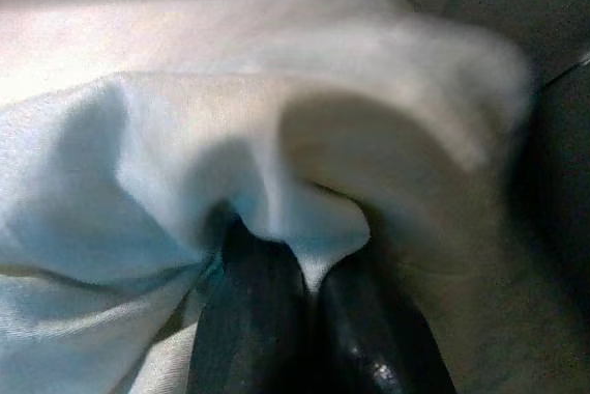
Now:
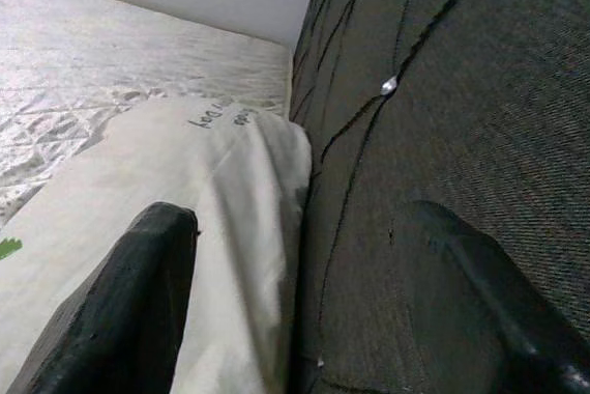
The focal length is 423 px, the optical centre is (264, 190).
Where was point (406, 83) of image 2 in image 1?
out of view
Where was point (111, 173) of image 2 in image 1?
hidden
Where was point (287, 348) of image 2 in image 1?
out of view
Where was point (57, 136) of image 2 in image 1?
hidden
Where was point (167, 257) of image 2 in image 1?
on the gripper
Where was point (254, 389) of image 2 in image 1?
out of view
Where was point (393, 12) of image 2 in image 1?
out of view
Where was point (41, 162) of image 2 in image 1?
hidden
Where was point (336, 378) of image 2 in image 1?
out of view
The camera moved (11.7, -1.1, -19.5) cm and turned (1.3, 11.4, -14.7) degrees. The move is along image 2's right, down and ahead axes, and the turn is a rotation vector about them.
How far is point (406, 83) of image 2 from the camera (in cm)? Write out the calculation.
Same point in image 1: out of view, so can't triangulate
Depth ≈ 28.7 cm
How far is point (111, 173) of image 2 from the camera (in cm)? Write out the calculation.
Same point in image 1: hidden, so can't triangulate
Depth ≈ 43.8 cm
